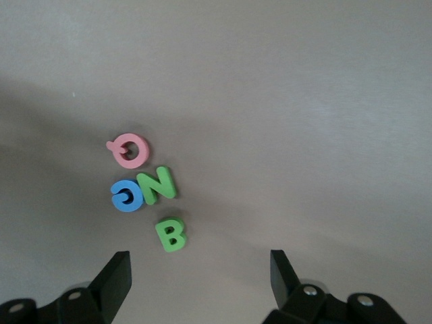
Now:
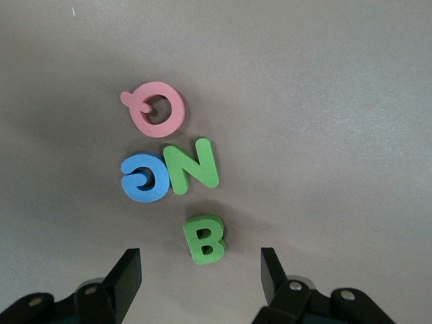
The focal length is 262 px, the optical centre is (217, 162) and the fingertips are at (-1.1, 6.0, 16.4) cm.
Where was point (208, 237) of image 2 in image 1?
[173, 232]
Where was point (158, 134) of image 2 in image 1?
[132, 166]
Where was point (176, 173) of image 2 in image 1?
[146, 190]
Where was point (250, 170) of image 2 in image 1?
[196, 184]
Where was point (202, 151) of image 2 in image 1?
[161, 175]
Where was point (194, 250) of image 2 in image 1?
[164, 242]
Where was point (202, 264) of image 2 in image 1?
[171, 251]
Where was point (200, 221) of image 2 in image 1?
[166, 222]
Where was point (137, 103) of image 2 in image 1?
[117, 148]
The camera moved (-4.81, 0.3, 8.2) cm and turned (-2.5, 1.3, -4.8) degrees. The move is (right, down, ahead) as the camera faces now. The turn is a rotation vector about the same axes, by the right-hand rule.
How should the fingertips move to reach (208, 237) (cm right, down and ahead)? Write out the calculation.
Match in image 1: (173, 232)
Lens distortion: small
With the camera's turn undone = (173, 232) rotated by (2.5, -1.3, 4.8) degrees = (162, 216)
Parallax in x = 162 - 208 = -46 px
Pixels from centre = 162 - 217 = -55 px
Depth = (focal length × move right - pixels from centre × move ahead) / parallax = (262 × (-4.81) - (-55) × 8.2) / (-46) = (-1260.22 - (-451)) / (-46) = -809.22 / (-46) = 17.6 cm
Right of the camera = (x - centre x) × depth / focal length = (208 - 217) × 17.6 / 262 = -0.6 cm
Down from the camera = (y - centre y) × depth / focal length = (237 - 162) × 17.6 / 262 = 5.0 cm
Offset = (right, down, depth) - fingertips = (-0.6, 5.0, 17.6) - (-1.1, 6.0, 16.4) = (0.5, -1.0, 1.2) cm
Between the fingers? maybe
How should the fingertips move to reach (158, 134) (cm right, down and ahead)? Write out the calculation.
Match in image 1: (132, 166)
Lens distortion: small
With the camera's turn undone = (132, 166) rotated by (2.5, -1.3, 4.8) degrees = (126, 147)
Parallax in x = 126 - 158 = -32 px
Pixels from centre = 126 - 217 = -91 px
Depth = (focal length × move right - pixels from centre × move ahead) / parallax = (262 × (-4.81) - (-91) × 8.2) / (-32) = (-1260.22 - (-746.2)) / (-32) = -514.02 / (-32) = 16.1 cm
Right of the camera = (x - centre x) × depth / focal length = (158 - 217) × 16.1 / 262 = -3.6 cm
Down from the camera = (y - centre y) × depth / focal length = (134 - 162) × 16.1 / 262 = -1.7 cm
Offset = (right, down, depth) - fingertips = (-3.6, -1.7, 16.1) - (-1.1, 6.0, 16.4) = (-2.5, -7.7, -0.3) cm
Between the fingers? no
